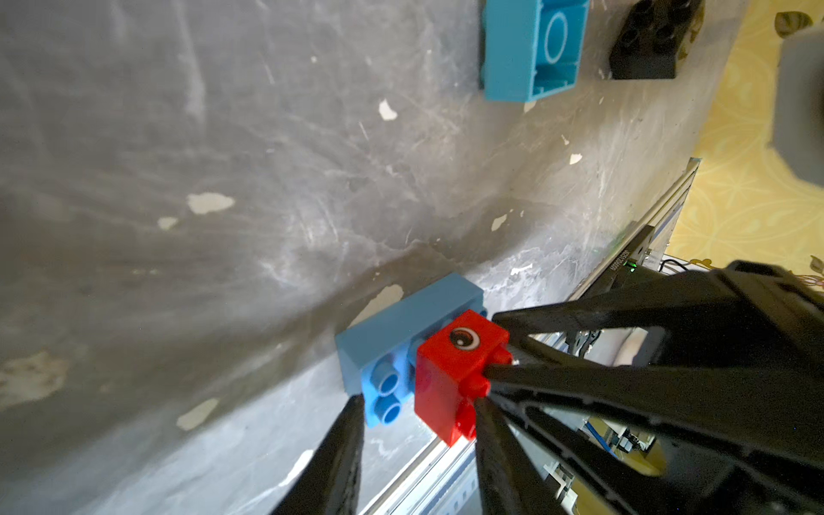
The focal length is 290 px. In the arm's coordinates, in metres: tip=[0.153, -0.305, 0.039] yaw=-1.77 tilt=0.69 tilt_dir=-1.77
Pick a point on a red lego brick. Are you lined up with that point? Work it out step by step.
Red lego brick: at (455, 379)
Spot straight below the gripper: (395, 390)
Offset right in the picture ~ 0.013 m
Offset up in the picture ~ 0.011 m
Picture right, in the arm's axes = (cos(yaw), sin(yaw)) = (cos(-1.77), sin(-1.77)) = (-0.198, -0.980)
Picture up, in the arm's axes = (-sin(yaw), cos(yaw)) = (0.980, -0.198)
Move = offset right * picture right + offset up * picture up = 0.013 * (-0.198, -0.980) + 0.011 * (0.980, -0.198) = (0.008, -0.015) m
Goal = tip + move = (0.153, -0.305) + (0.008, -0.015) = (0.161, -0.320) m
Distance to move = sqrt(0.008**2 + (-0.015)**2) = 0.017 m
Lined up (within 0.02 m)? 0.017 < 0.02, so yes
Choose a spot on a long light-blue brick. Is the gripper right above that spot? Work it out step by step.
Long light-blue brick: at (401, 329)
Spot straight below the gripper: (395, 390)
Offset right in the picture ~ 0.010 m
Offset up in the picture ~ 0.014 m
Picture right, in the arm's axes = (cos(yaw), sin(yaw)) = (cos(-1.77), sin(-1.77)) = (-0.198, -0.980)
Picture up, in the arm's axes = (-sin(yaw), cos(yaw)) = (0.980, -0.198)
Move = offset right * picture right + offset up * picture up = 0.010 * (-0.198, -0.980) + 0.014 * (0.980, -0.198) = (0.012, -0.013) m
Goal = tip + move = (0.153, -0.305) + (0.012, -0.013) = (0.165, -0.318) m
Distance to move = sqrt(0.012**2 + (-0.013)**2) = 0.018 m
Lined up (within 0.02 m)? 0.018 < 0.02, so yes
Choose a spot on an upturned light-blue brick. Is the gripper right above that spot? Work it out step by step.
Upturned light-blue brick: at (530, 49)
Spot straight below the gripper: (395, 390)
Offset right in the picture ~ 0.056 m
Offset up in the picture ~ 0.100 m
Picture right, in the arm's axes = (cos(yaw), sin(yaw)) = (cos(-1.77), sin(-1.77)) = (-0.198, -0.980)
Picture up, in the arm's axes = (-sin(yaw), cos(yaw)) = (0.980, -0.198)
Move = offset right * picture right + offset up * picture up = 0.056 * (-0.198, -0.980) + 0.100 * (0.980, -0.198) = (0.087, -0.075) m
Goal = tip + move = (0.153, -0.305) + (0.087, -0.075) = (0.240, -0.380) m
Distance to move = sqrt(0.087**2 + (-0.075)**2) = 0.115 m
Lined up (within 0.02 m)? 0.115 >= 0.02, so no
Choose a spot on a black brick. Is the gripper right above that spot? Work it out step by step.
Black brick: at (646, 39)
Spot straight below the gripper: (395, 390)
Offset right in the picture ~ 0.183 m
Offset up in the picture ~ 0.113 m
Picture right, in the arm's axes = (cos(yaw), sin(yaw)) = (cos(-1.77), sin(-1.77)) = (-0.198, -0.980)
Picture up, in the arm's axes = (-sin(yaw), cos(yaw)) = (0.980, -0.198)
Move = offset right * picture right + offset up * picture up = 0.183 * (-0.198, -0.980) + 0.113 * (0.980, -0.198) = (0.075, -0.202) m
Goal = tip + move = (0.153, -0.305) + (0.075, -0.202) = (0.228, -0.507) m
Distance to move = sqrt(0.075**2 + (-0.202)**2) = 0.215 m
Lined up (within 0.02 m)? 0.215 >= 0.02, so no
